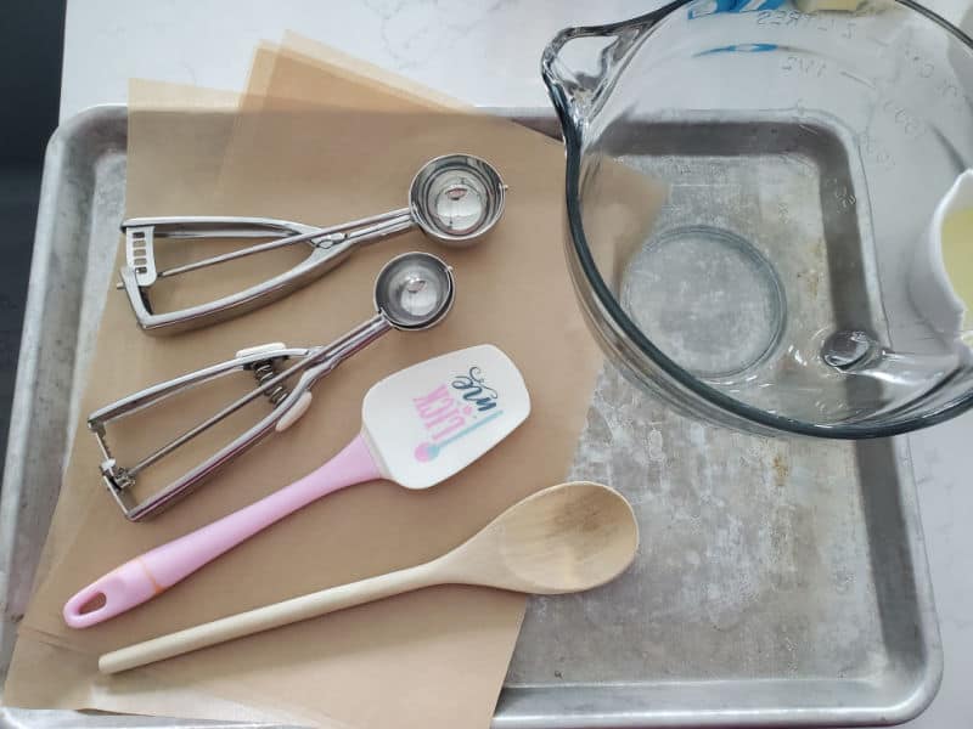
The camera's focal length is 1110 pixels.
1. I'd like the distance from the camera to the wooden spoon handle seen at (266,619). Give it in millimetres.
I'd say 549 millimetres.
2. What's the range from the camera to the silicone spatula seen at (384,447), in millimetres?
Roughly 567 millimetres.
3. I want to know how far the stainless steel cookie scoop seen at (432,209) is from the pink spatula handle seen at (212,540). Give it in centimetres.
About 21.0 centimetres, straight-line.
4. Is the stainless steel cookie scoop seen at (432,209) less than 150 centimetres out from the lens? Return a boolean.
true
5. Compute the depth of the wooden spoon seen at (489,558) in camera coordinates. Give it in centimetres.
Approximately 55.4 centimetres.
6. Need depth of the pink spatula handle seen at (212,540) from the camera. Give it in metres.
The depth is 0.555 metres.
